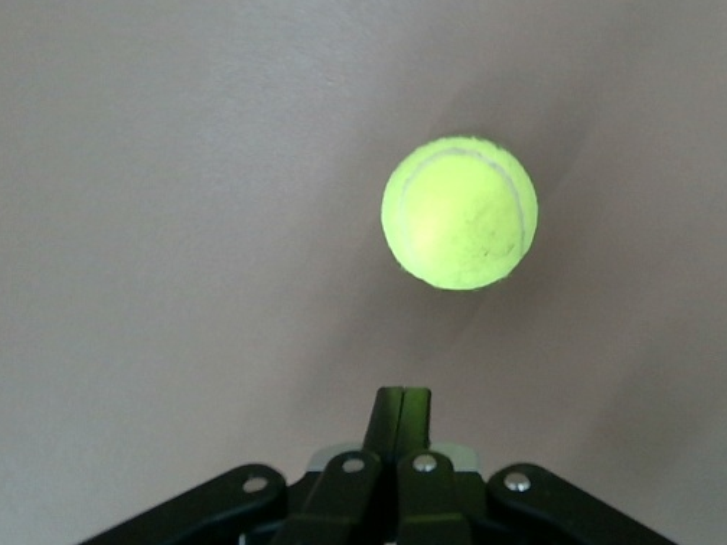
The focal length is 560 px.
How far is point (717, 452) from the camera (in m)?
0.310
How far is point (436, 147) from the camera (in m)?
0.231
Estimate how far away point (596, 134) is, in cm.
27.4
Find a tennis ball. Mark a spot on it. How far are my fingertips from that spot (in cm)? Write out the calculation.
Where the fingertips would meet: pixel (402, 419), depth ≈ 16.4 cm
Tennis ball: pixel (459, 205), depth ≈ 22.2 cm
Forward = object depth − fingertip depth = 22.2 − 16.4 = 5.8 cm
Right of the fingertips ≈ 1.9 cm
Down from the fingertips ≈ -6.3 cm
Total distance = √(forward² + right² + down²) = √(5.8² + 1.9² + (-6.3)²) = 8.8 cm
